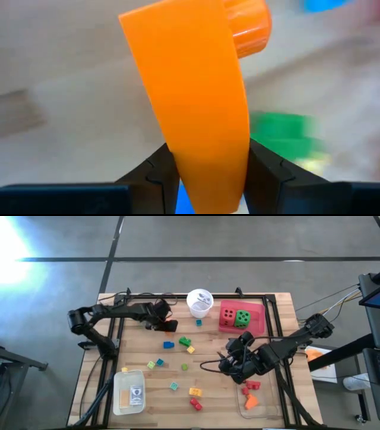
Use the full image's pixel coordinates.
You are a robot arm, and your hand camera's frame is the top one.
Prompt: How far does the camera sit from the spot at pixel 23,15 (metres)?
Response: Approximately 0.098 metres.

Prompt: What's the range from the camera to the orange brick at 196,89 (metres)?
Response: I'd say 0.071 metres.

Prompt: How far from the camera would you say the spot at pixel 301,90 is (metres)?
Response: 0.196 metres.

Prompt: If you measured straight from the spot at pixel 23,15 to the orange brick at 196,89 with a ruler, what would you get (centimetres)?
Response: Estimated: 10.0 centimetres.

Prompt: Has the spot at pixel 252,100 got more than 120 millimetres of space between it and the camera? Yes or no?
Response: Yes.

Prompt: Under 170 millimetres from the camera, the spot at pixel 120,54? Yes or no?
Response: Yes.

